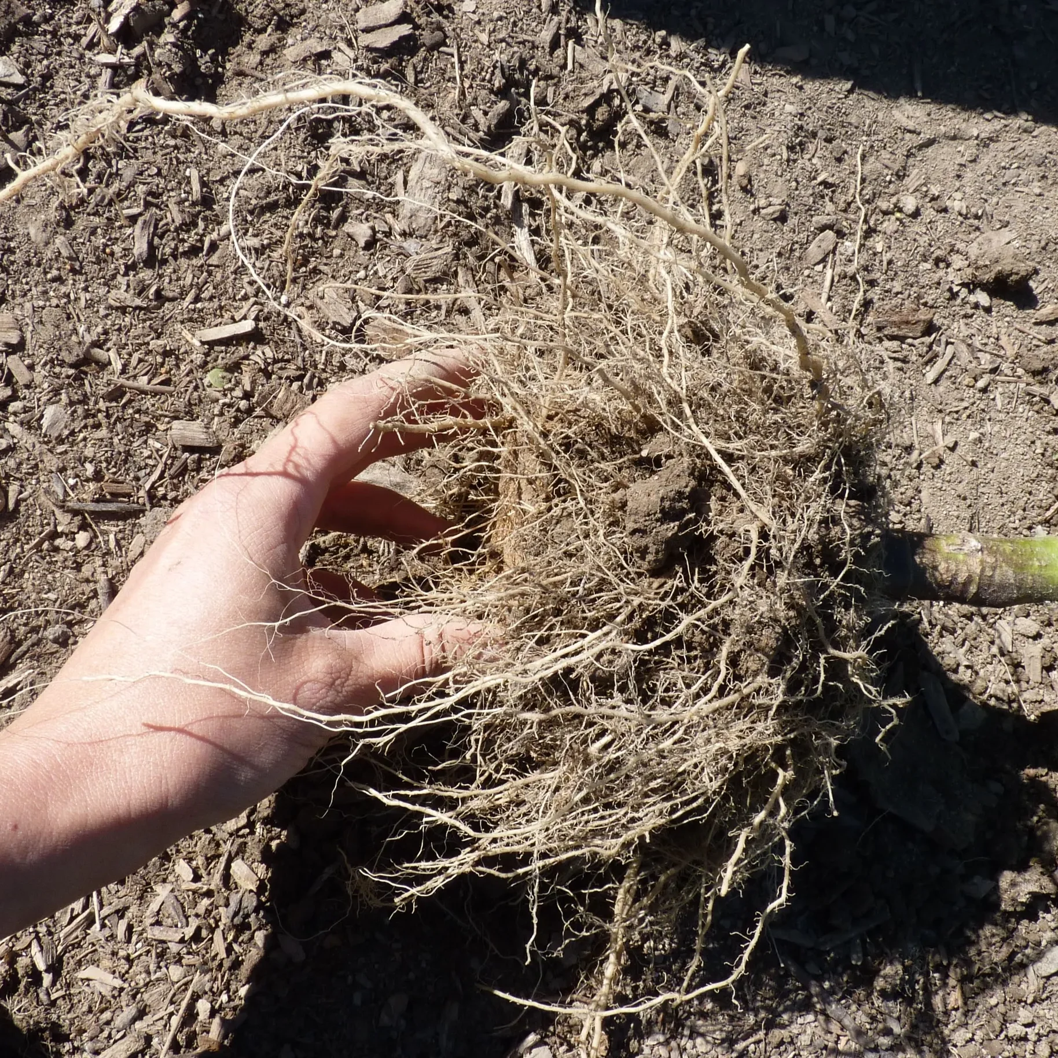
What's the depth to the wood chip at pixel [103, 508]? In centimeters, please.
about 41.6 centimeters

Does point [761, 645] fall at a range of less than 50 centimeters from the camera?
yes

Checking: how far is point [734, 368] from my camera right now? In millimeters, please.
about 356 millimeters

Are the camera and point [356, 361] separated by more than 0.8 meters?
no

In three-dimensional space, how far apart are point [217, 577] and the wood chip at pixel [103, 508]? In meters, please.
about 0.095 meters

